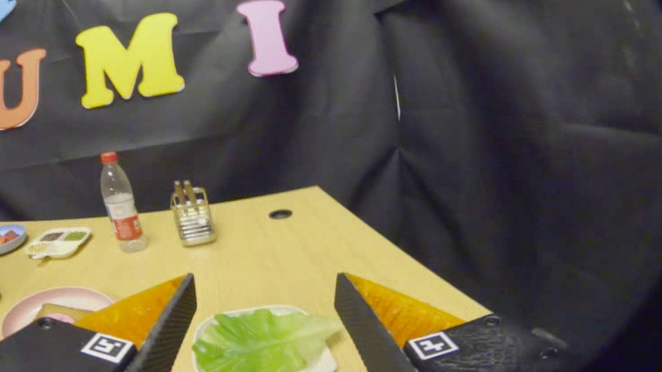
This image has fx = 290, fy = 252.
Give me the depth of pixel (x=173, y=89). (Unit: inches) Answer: 28.9 inches
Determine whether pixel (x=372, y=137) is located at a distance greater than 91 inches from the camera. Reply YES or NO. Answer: NO
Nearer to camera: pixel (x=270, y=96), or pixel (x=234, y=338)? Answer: Pixel (x=234, y=338)
